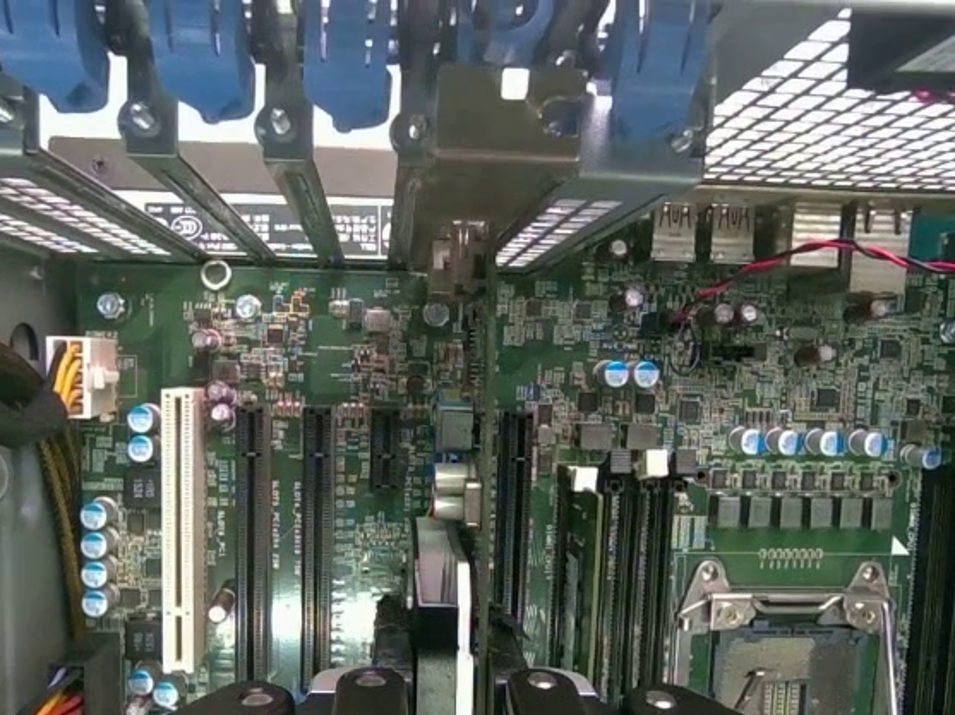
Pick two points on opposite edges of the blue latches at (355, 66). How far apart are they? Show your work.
True size: about 1.1 cm
Edges: (302, 66), (386, 66)
Size in the image = 386 - 302 = 84 px
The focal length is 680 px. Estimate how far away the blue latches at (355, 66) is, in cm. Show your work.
Distance = focal length * true size / size in the image = 680 * 1.1 / 84 = 8.9 cm
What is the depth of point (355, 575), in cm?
21.6
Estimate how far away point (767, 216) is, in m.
0.20
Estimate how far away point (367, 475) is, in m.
0.21
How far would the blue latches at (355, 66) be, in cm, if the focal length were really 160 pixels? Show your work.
Distance = focal length * true size / size in the image = 160 * 1.1 / 84 = 2.1 cm
